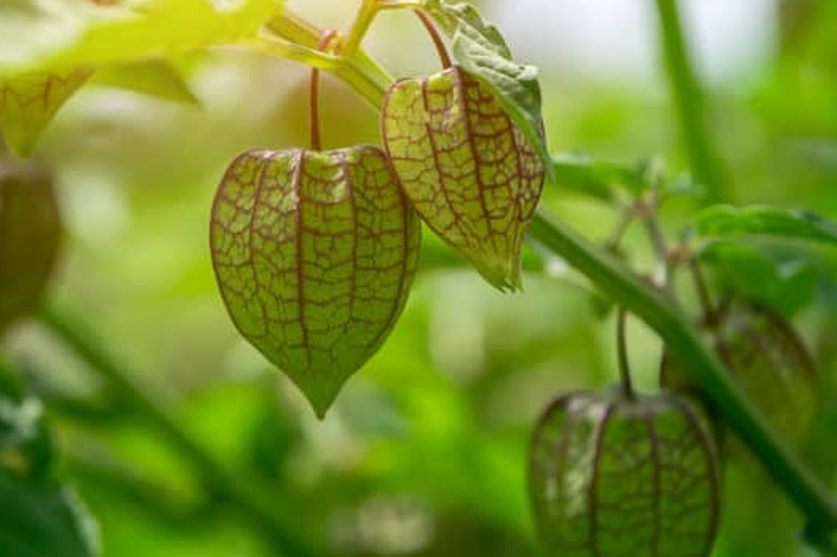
**Is the lantern-shaped fruit husk near 313,260 small enough across to fit a 10mm opening?**
no

**Can you measure the reddish stem near 315,77 to the lantern-shaped fruit husk near 313,260 (mm)? Just the number.**
29

**Can u tell how long the reddish stem near 315,77 is
In mm, please. Just the number.**
15

**Tell me the distance from the viewpoint to the reddish stem near 315,77. In mm, please. Just the number.**
292

**I'd like the distance from the camera to the lantern-shaped fruit husk near 313,260. In mm, please. Just the number.**
277

